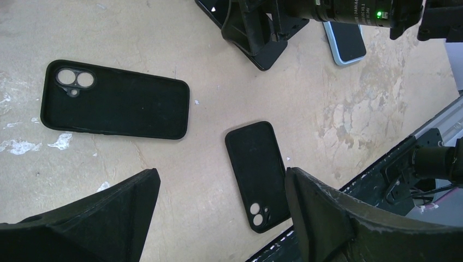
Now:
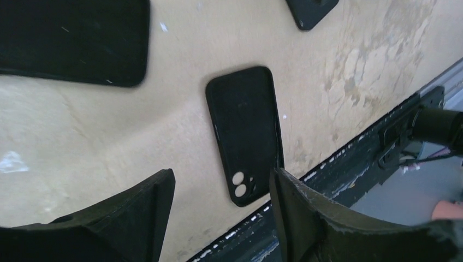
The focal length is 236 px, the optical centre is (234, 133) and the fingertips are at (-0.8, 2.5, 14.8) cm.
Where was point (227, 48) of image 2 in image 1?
[239, 112]
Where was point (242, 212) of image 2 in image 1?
[261, 240]
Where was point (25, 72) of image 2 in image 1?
[118, 132]
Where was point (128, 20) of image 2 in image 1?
[176, 100]
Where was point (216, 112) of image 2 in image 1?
[233, 155]
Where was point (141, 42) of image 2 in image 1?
[183, 112]
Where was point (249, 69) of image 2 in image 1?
[255, 123]
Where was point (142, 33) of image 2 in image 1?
[184, 107]
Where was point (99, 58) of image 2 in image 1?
[159, 123]
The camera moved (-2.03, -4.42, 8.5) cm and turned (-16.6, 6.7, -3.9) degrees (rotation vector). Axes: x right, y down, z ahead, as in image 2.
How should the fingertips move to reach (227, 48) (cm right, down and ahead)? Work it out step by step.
Match in image 1: (239, 112)
Lens distortion: small, but the point shifts too little to triangulate reliably
Depth by eye ≈ 22.6 cm
Right of the camera = (x - centre x) * depth / focal length = (227 - 234) * 22.6 / 236 = -0.7 cm
Down from the camera = (y - centre y) * depth / focal length = (48 - 133) * 22.6 / 236 = -8.1 cm
From the fingertips = (right, down, depth) - fingertips = (-0.7, -8.1, 22.6) - (-0.8, 2.5, 14.8) = (0.1, -10.6, 7.8) cm
Would closing now pinch that exact spot? no
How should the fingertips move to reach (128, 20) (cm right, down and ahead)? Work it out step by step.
Match in image 1: (176, 100)
Lens distortion: small
Corrected for the turn = (176, 100) rotated by (16.6, -6.7, 3.9) degrees = (144, 17)
Shift in x = 144 - 128 = 16 px
Pixels from centre = 144 - 234 = -90 px
Depth = (focal length * move right - pixels from centre * move ahead) / shift = (236 * (-2.03) - (-90) * 8.5) / 16 = (-479.08 - (-765)) / 16 = 285.92 / 16 = 17.9 cm
Right of the camera ≈ -8.2 cm
Down from the camera ≈ -8.7 cm
From the fingertips = (right, down, depth) - fingertips = (-8.2, -8.7, 17.9) - (-0.8, 2.5, 14.8) = (-7.4, -11.2, 3.1) cm
Would closing now pinch that exact spot? no
